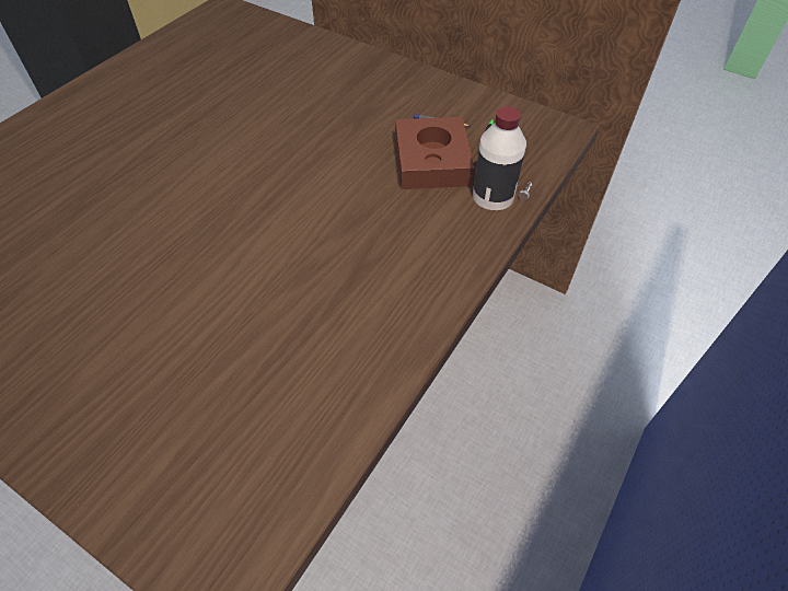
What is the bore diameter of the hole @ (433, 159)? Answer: 2.3 cm
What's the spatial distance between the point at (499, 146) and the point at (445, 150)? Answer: 11.9 cm
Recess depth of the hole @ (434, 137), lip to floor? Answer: 2.8 cm
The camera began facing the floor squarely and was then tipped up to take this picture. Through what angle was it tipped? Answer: 37°
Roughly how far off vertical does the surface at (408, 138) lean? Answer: 90°
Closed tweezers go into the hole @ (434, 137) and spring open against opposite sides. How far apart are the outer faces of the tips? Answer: 5.1 cm
